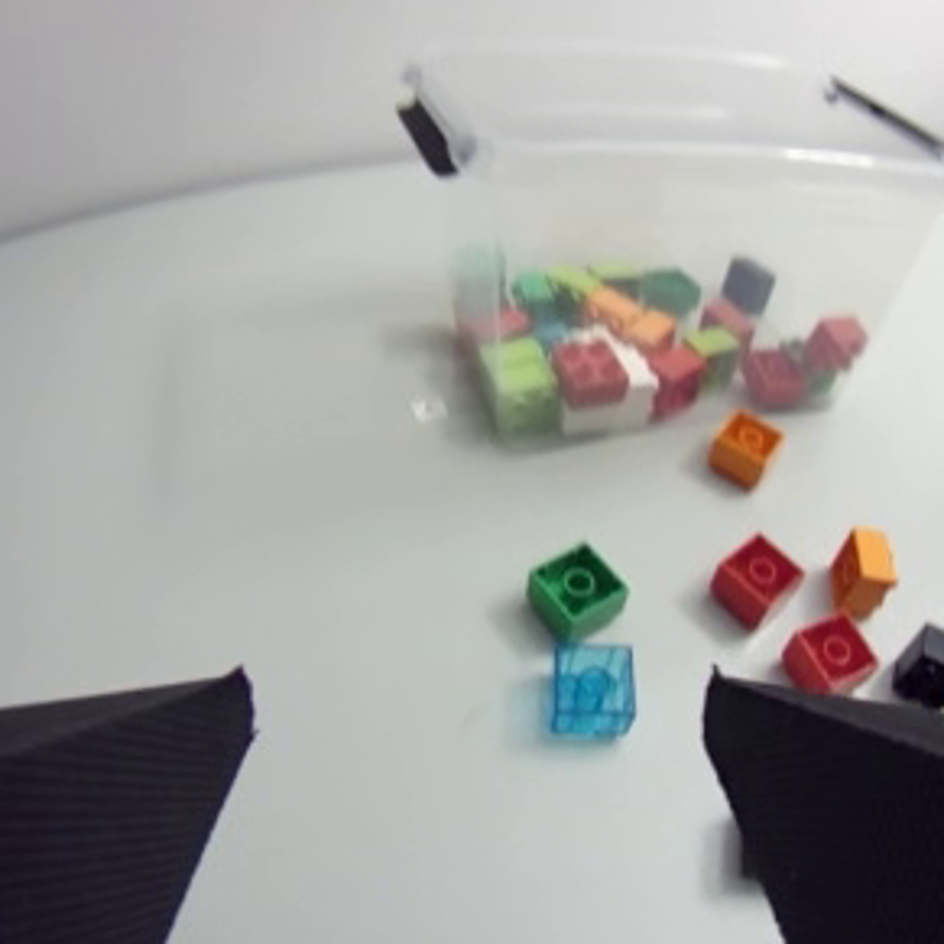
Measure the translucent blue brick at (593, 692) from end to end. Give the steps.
True size: about 3.7 cm
Opposite edges: (593, 647), (593, 738)
Size in the image = 738 - 647 = 91 px
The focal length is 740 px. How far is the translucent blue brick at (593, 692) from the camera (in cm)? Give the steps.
Distance = focal length * true size / size in the image = 740 * 3.7 / 91 = 30.1 cm
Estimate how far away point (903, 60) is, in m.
0.70
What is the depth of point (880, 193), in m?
0.30
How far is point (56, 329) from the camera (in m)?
0.48
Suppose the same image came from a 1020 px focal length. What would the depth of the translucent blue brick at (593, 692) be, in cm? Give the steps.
Distance = focal length * true size / size in the image = 1020 * 3.7 / 91 = 41.5 cm
